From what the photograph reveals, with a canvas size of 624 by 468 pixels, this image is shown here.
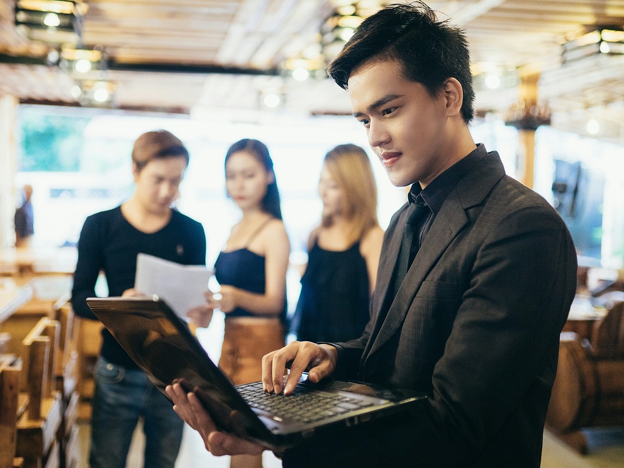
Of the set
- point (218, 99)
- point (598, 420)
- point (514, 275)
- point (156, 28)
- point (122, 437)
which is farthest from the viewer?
point (218, 99)

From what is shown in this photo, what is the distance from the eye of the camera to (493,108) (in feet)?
30.1

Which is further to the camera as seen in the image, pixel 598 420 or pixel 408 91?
pixel 598 420

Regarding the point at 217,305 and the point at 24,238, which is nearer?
the point at 217,305

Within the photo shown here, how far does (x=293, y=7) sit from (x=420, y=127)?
154 inches

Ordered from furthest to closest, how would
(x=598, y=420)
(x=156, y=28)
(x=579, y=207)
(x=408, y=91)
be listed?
1. (x=579, y=207)
2. (x=156, y=28)
3. (x=598, y=420)
4. (x=408, y=91)

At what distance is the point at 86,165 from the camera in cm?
972

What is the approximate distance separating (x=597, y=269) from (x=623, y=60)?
3312 millimetres

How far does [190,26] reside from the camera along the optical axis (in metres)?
5.06

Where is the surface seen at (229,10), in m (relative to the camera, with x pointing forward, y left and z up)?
(4.60, 0.67, 1.81)

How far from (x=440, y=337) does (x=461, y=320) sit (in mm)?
86

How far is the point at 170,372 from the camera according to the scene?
3.28 ft

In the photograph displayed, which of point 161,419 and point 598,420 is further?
point 598,420

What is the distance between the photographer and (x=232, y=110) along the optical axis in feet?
32.5

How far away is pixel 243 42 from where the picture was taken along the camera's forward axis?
18.4ft

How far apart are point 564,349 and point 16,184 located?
818cm

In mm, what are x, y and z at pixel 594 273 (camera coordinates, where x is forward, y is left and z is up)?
(7348, -3584, -502)

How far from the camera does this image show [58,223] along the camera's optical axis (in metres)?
9.56

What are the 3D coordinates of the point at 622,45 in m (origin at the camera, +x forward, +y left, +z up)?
(4.70, -2.52, 1.53)

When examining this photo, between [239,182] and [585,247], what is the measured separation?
6.60m

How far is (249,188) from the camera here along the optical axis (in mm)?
2339

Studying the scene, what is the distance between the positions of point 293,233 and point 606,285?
16.3ft

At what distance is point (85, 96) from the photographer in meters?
6.78
